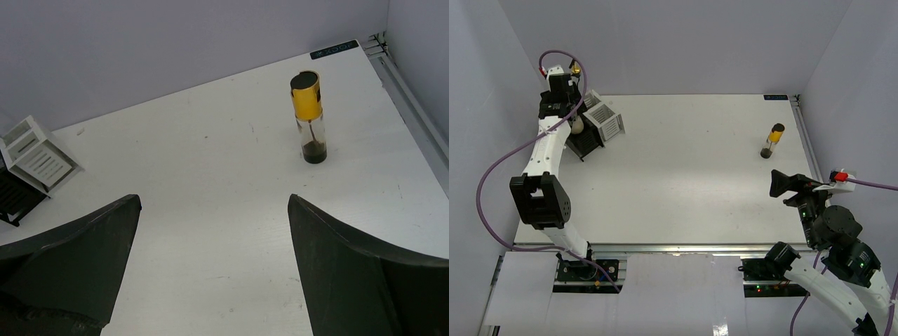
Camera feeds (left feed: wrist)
In the real scene, the slim yellow bottle at x=309, y=115 and pixel x=230, y=123 are separated by 10.2 inches, point to point.
The distance from the camera to the slim yellow bottle at x=309, y=115 is 16.2 inches.
The camera is separated from pixel x=235, y=289 by 16.4 inches.
